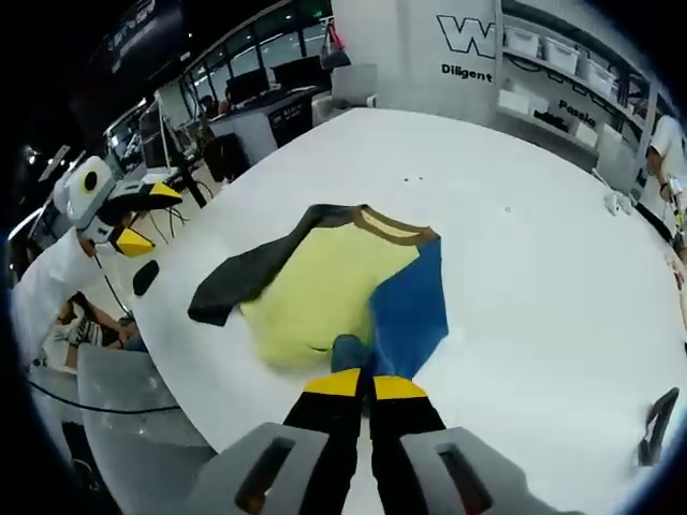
The point at (339, 388) — depth? [mm] Just the number.
Answer:
88
Does the point at (381, 266) lie beyond 500mm of the camera? Answer yes or no.
Answer:
no
Which one is closer to the lens, the blue fabric at (413, 311) or the dark sleeve at (242, 279), in this image?
Answer:
blue fabric
distance camera the point at (326, 181)
[mm] Just the number.
Answer:
487
How much depth separates the point at (361, 436) from the point at (480, 350)? [mm] Just the number.
Answer:
40
Estimate how far from the lens the point at (361, 77) is. [mm] Just the number.
Answer:
1672
